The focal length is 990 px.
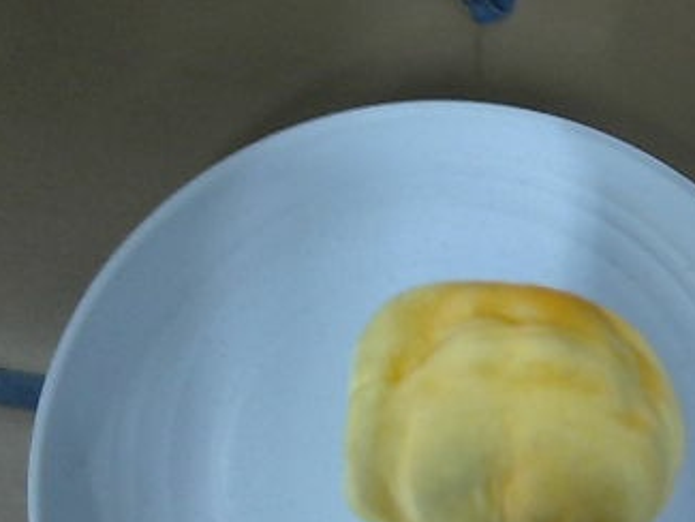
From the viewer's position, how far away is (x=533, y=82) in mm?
248

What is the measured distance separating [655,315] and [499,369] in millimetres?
110

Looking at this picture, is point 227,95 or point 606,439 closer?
point 606,439

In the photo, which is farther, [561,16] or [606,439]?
[561,16]

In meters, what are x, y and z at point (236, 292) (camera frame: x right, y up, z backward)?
(-0.028, -0.008, -0.256)

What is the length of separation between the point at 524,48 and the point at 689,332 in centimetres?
8.4

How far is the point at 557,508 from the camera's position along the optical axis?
14.3 cm

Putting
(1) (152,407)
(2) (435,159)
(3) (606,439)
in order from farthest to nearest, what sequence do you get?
(1) (152,407), (2) (435,159), (3) (606,439)

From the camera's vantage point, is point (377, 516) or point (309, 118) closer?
point (377, 516)

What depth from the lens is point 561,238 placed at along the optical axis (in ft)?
0.821

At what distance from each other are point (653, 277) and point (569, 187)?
3.2cm

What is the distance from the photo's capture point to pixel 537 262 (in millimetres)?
253

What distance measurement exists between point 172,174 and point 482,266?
8.3 centimetres

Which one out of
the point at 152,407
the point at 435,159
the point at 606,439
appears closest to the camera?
the point at 606,439

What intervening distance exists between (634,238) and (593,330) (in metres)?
0.089

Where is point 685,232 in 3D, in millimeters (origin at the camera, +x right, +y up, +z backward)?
(82, 7, -235)

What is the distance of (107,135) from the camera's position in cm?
26.0

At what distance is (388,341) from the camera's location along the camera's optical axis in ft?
0.568

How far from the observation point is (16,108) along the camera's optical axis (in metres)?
0.260

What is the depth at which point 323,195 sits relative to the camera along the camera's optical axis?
9.63 inches

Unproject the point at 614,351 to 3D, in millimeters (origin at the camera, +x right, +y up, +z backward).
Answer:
(44, -15, -161)

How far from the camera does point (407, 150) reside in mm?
237

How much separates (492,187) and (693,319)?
0.062m
